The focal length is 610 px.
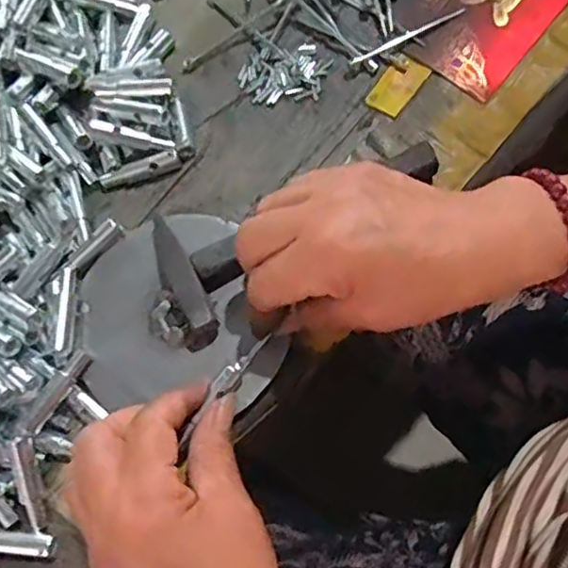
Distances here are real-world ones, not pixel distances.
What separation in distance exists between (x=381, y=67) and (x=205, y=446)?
0.264 meters

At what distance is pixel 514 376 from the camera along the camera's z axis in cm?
43.2

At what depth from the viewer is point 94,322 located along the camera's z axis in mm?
376

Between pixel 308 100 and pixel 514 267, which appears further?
pixel 308 100

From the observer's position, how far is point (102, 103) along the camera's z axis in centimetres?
40.4

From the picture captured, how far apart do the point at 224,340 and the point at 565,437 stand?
23.6 cm

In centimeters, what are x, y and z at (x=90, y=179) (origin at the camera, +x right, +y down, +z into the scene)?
(-12.0, -6.5, 40.4)

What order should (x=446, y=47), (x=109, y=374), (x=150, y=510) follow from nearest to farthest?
(x=150, y=510) < (x=109, y=374) < (x=446, y=47)

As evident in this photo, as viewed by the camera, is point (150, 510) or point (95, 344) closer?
point (150, 510)

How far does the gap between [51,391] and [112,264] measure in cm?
8.1

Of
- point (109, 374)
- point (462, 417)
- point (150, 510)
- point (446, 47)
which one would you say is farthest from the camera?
point (462, 417)

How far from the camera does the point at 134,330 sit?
0.370 meters

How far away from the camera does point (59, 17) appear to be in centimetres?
43.5

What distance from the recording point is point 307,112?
1.320ft

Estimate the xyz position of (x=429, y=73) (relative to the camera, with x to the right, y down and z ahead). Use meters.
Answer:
(0.096, -0.139, 0.399)

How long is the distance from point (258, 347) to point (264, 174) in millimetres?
114

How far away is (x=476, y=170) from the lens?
1.227 feet

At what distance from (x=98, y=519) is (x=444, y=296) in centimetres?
19.2

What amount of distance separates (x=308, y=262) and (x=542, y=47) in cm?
24.5

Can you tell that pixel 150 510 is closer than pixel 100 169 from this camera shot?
Yes

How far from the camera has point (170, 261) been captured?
0.366 m

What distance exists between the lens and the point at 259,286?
0.296 m

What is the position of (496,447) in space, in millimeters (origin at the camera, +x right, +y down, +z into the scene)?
(172, 133, 477)
